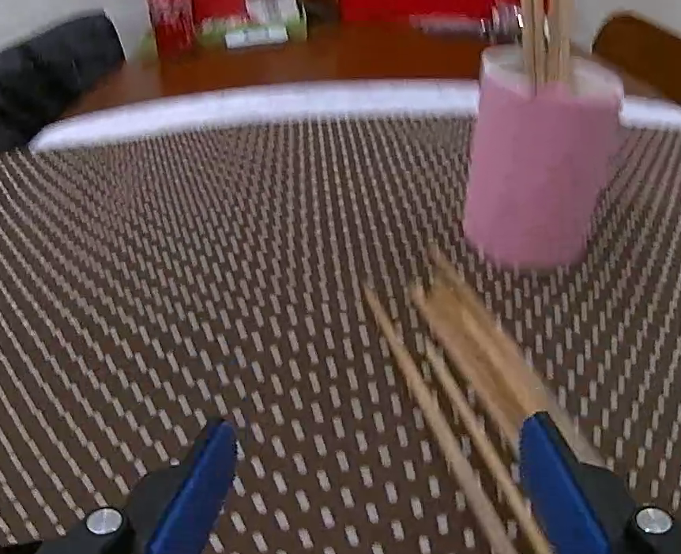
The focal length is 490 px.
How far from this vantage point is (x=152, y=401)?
206 mm

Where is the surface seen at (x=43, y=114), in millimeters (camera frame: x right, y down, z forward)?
(-427, -233, 573)

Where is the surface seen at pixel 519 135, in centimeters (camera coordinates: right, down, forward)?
(8.8, -7.2, 22.4)

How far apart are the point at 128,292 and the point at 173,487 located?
0.20m

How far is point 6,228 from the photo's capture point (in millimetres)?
324

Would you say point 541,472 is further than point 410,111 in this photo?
No

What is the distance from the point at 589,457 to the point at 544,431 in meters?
0.10

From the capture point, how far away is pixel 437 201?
0.32 meters

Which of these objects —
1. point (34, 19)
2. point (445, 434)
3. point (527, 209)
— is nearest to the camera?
point (445, 434)

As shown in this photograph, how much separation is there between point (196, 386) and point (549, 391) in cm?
16.1

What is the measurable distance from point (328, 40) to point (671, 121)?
1.682ft

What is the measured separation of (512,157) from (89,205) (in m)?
0.30

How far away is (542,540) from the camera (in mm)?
149

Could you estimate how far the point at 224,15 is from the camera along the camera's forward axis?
0.82 meters

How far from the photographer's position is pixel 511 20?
763mm

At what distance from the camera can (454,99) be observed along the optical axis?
1.545 feet

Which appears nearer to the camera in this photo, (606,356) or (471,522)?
(471,522)

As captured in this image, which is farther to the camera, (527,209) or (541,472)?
(527,209)

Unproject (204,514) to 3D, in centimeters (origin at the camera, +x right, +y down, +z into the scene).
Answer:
(-2.9, 4.9, 8.9)

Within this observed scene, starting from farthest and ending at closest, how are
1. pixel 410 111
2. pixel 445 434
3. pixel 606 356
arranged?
pixel 410 111 → pixel 606 356 → pixel 445 434

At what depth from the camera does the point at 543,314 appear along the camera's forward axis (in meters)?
0.24

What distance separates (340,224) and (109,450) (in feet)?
0.62

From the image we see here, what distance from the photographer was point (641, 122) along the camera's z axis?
0.46 metres
